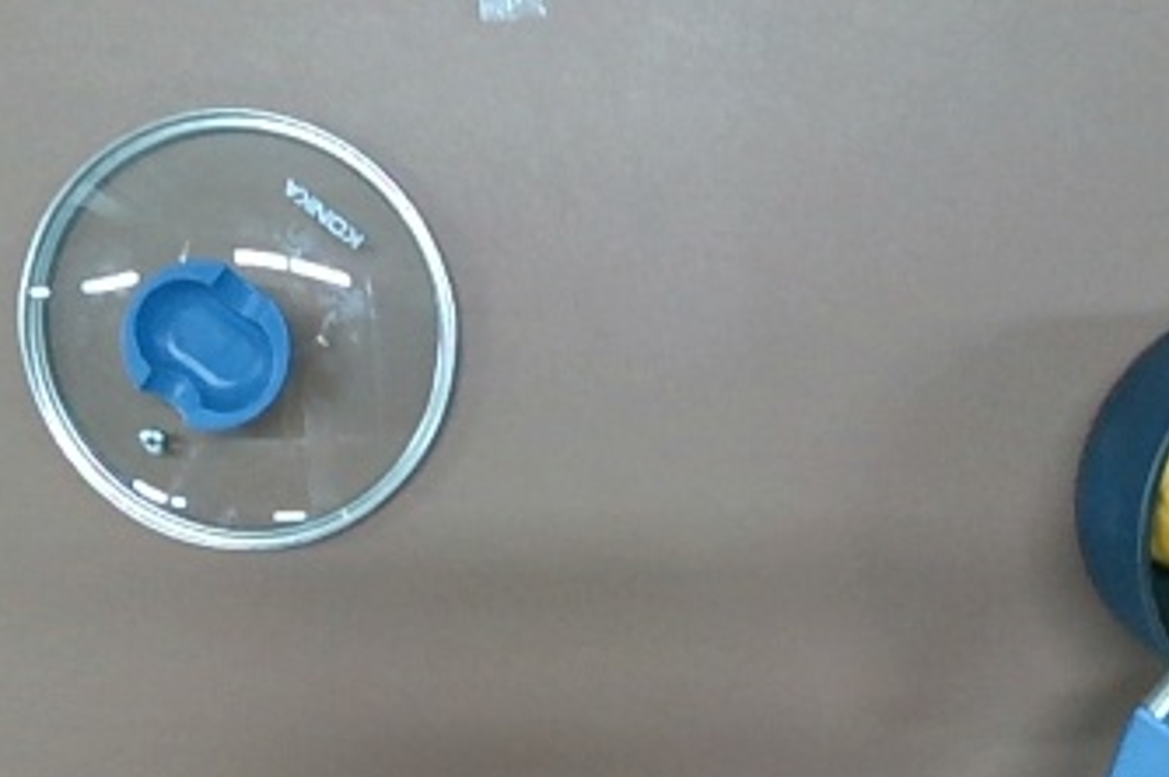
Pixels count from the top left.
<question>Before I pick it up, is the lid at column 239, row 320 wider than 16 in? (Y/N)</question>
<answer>N.</answer>
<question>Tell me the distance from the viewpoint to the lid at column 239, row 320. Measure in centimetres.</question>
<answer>~48.3 cm.</answer>
